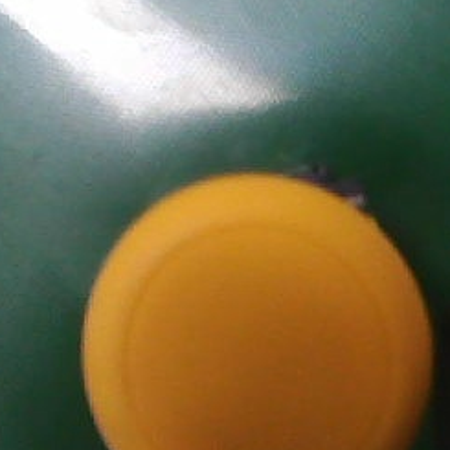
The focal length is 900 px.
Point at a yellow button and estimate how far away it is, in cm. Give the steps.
Position in the image: (259, 344)
Edge pixels: (83, 355), (430, 355)
Apparent span = 430 - 83 = 347 px
True span ~ 4.2 cm
Distance from the camera = focal length * true span / apparent span = 900 * 4.2 / 347 = 10.9 cm
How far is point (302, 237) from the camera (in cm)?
10.7
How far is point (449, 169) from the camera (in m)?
0.166
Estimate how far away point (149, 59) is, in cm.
17.0
